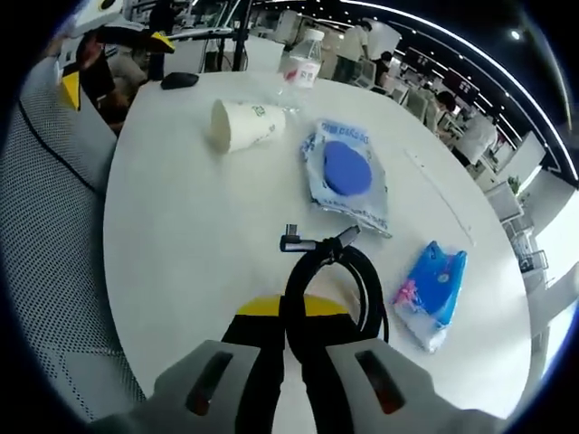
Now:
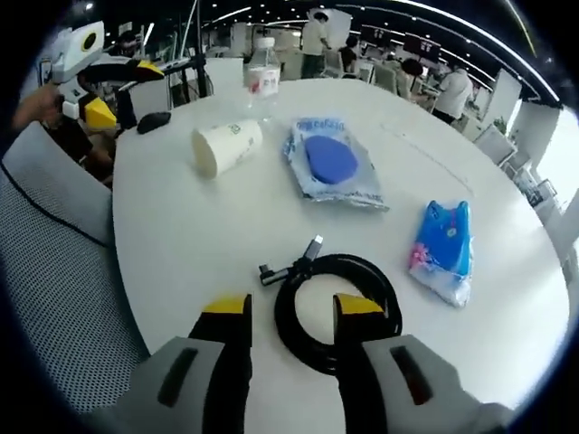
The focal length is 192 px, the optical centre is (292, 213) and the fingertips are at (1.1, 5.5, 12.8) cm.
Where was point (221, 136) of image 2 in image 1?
[243, 113]
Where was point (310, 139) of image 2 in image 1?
[331, 143]
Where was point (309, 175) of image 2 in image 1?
[321, 180]
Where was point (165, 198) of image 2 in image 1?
[169, 160]
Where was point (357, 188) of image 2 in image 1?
[366, 207]
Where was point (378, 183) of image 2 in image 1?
[387, 208]
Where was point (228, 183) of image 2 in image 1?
[238, 163]
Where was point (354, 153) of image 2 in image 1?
[371, 170]
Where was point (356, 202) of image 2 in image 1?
[362, 221]
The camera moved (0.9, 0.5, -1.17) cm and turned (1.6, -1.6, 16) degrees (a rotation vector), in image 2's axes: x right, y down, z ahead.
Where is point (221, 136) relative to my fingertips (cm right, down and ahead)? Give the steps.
In image 1: (243, 113)
Lens distortion: too large to triangulate
Estimated depth ≈ 20.6 cm
Right of the camera ≈ -8.6 cm
Down from the camera ≈ -9.3 cm
From the fingertips = (right, down, depth) − fingertips = (-8.6, -9.3, 20.6) − (1.1, 5.5, 12.8) = (-9.7, -14.8, 7.8) cm
Between the fingers? no
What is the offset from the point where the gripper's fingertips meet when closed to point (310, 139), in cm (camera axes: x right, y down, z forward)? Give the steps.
In image 1: (331, 143)
Lens distortion: small
Without the rotation = (331, 143) rotated by (-1.6, 1.6, -16) degrees = (316, 140)
Shift in x = 316 − 310 = 6 px, too small to triangulate
Estimated depth ≈ 28.8 cm
Right of the camera ≈ 2.9 cm
Down from the camera ≈ -11.7 cm
From the fingertips = (right, down, depth) − fingertips = (2.9, -11.7, 28.8) − (1.1, 5.5, 12.8) = (1.8, -17.2, 16.0) cm
Between the fingers? no
